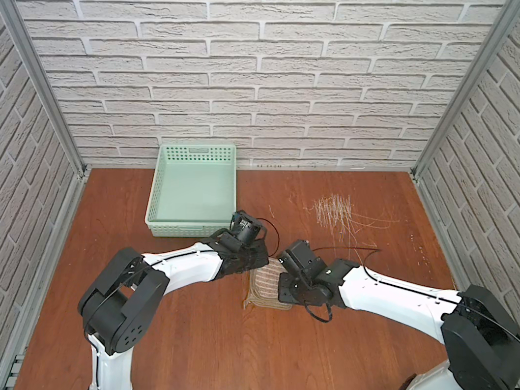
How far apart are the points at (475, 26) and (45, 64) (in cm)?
112.6
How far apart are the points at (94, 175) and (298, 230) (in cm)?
71.4
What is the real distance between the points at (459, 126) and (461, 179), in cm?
16.4
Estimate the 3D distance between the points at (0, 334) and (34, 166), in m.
0.44
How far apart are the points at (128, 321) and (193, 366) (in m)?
0.40
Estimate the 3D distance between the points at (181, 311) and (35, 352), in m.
0.35
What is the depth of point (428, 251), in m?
1.03
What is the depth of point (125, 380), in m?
0.63
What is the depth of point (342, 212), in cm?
111.6
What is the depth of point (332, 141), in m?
1.19
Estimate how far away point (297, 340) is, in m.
0.87
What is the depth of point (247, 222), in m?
0.75
